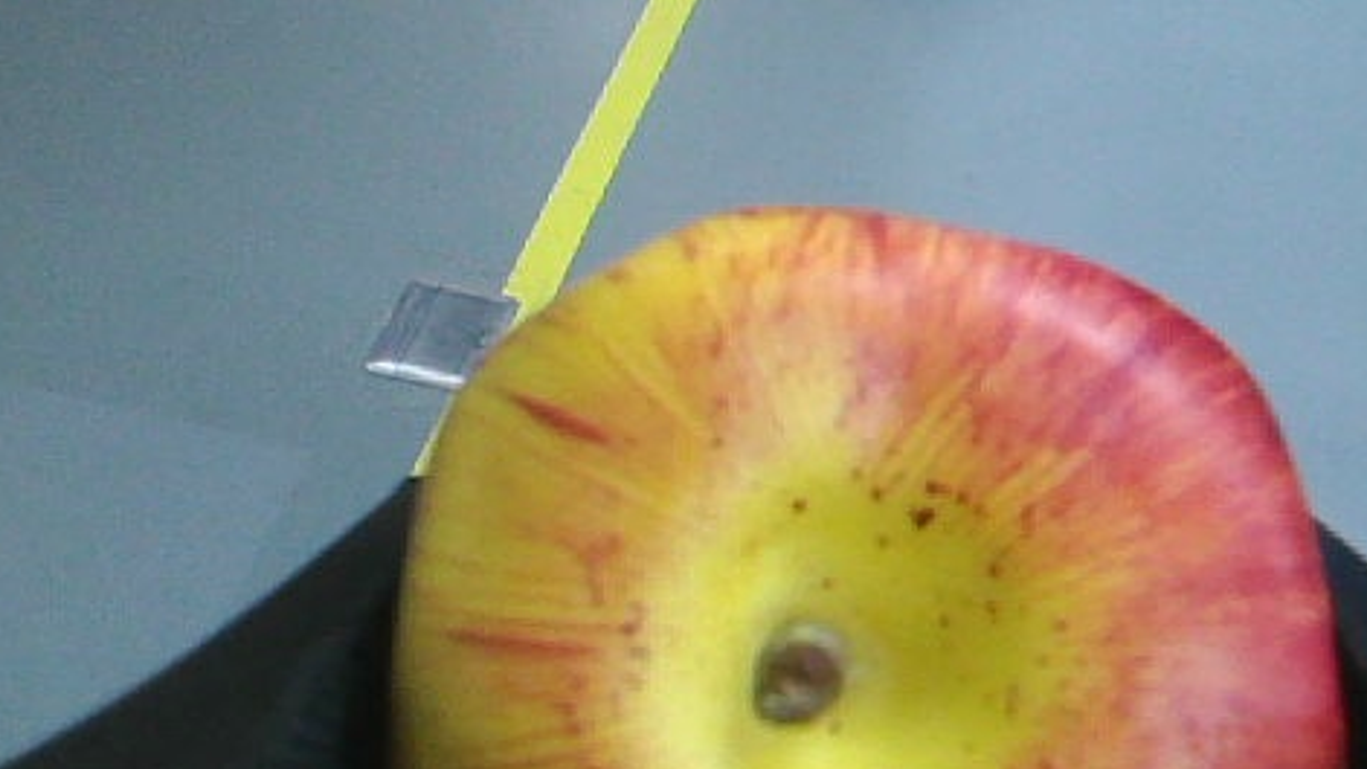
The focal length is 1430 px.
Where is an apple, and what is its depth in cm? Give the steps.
Position in the image: (866, 610)
Opposite edges: (404, 590), (1327, 590)
Size in the image = 1327 − 404 = 923 px
Actual size ≈ 6.1 cm
Distance = focal length × actual size ÷ size in the image = 1430 × 6.1 ÷ 923 = 9.5 cm
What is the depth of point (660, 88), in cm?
163.5
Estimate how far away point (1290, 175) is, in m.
1.536
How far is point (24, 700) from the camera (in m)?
1.215
